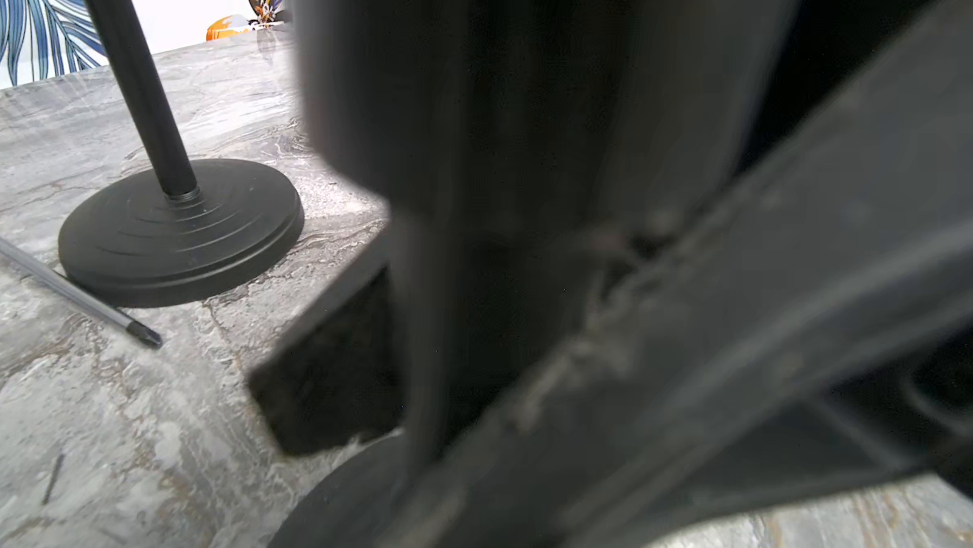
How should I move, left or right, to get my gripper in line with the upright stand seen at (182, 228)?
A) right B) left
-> B
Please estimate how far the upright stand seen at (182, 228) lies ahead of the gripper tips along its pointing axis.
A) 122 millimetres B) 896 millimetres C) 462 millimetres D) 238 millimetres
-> A
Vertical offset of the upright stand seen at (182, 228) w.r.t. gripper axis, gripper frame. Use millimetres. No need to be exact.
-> Up: 13 millimetres
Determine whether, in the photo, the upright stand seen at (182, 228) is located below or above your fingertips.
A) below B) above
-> B
